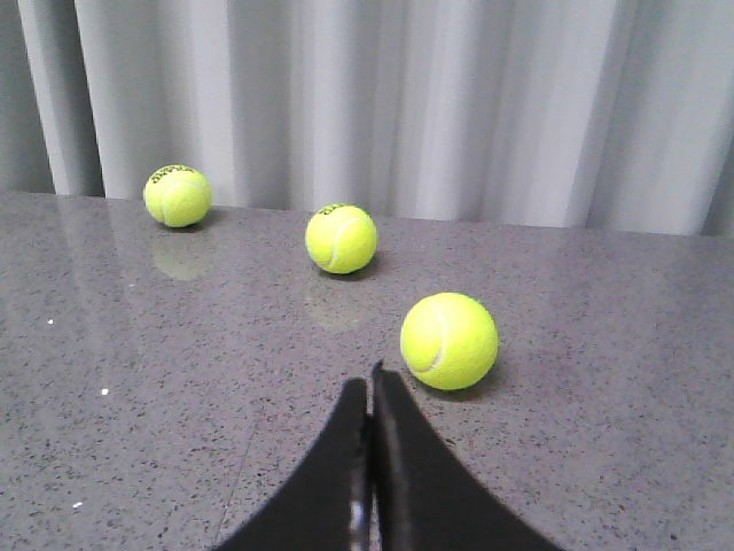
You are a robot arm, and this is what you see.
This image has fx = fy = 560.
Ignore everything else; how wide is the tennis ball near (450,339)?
6.5 centimetres
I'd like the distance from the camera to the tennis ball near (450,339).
36.2 centimetres
